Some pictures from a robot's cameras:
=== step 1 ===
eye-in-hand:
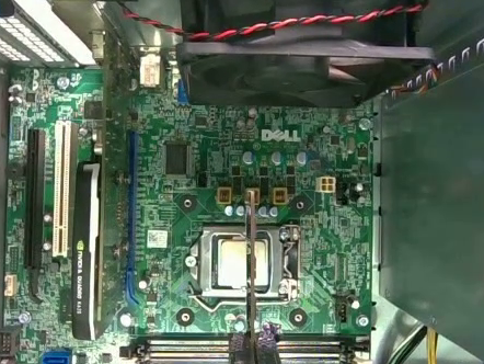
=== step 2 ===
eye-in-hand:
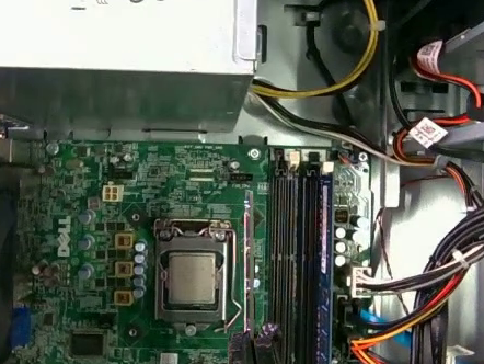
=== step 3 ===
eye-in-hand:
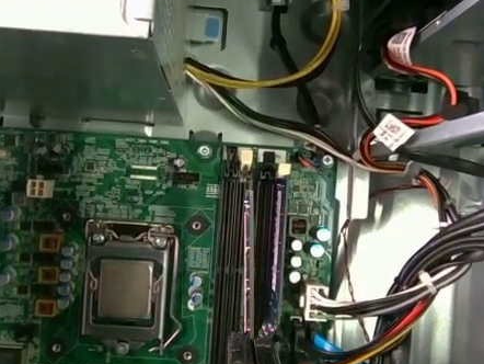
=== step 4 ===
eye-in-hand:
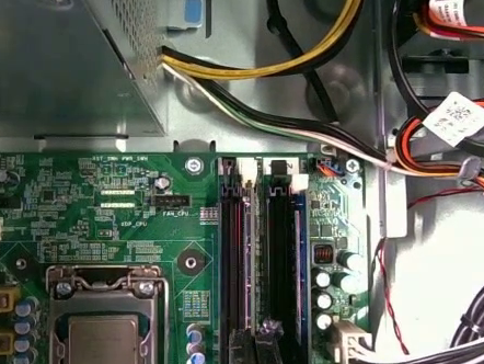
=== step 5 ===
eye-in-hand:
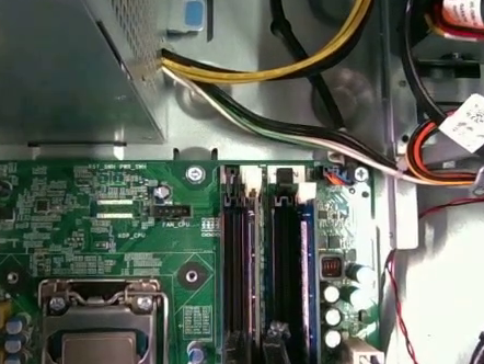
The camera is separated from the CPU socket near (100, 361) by 17.3 cm.
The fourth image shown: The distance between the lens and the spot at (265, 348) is 13.1 cm.
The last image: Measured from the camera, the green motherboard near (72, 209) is 18.3 cm away.
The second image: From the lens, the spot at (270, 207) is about 28.9 cm away.
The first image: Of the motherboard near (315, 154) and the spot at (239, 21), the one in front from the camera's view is the spot at (239, 21).
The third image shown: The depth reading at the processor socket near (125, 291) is 24.2 cm.
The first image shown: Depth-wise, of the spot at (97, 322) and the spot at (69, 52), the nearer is the spot at (97, 322).
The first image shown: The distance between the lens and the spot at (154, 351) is 28.3 cm.
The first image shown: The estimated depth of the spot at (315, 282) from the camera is 29.4 cm.
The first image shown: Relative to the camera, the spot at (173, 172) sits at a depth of 28.7 cm.
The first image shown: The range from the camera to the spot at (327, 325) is 29.4 cm.
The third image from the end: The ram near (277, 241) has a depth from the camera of 24.0 cm.
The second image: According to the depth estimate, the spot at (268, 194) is 28.9 cm from the camera.
